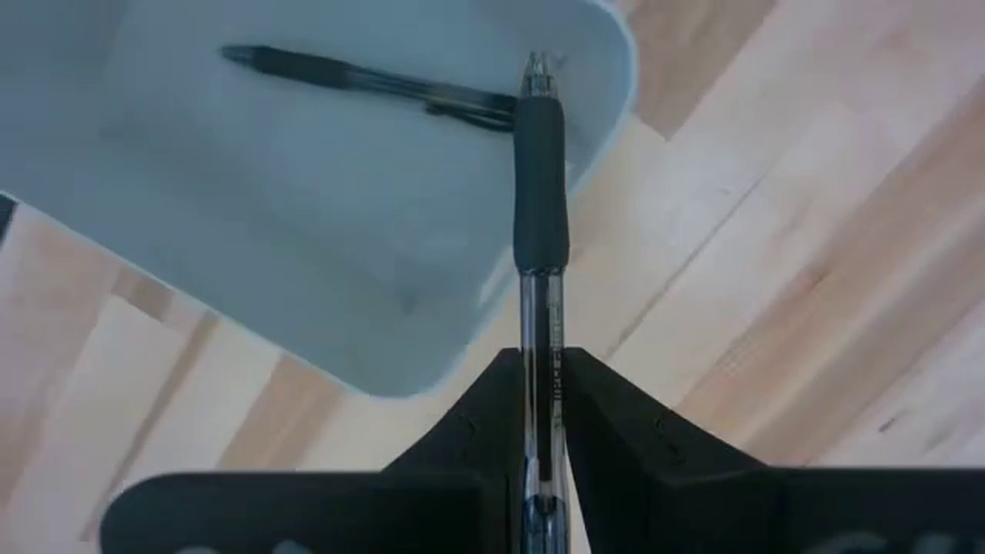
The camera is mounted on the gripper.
<question>What depth would a depth sensor at the camera report for the black rubber grip seen at (542, 243)? I need it in meters.</question>
<answer>0.099</answer>
<question>For this image, determine the depth of the pen seen at (484, 108). I need it in meters.</question>
<answer>0.208</answer>
<question>Actual length of the black rubber grip seen at (542, 243), please. I need it in meters.</question>
<answer>0.035</answer>
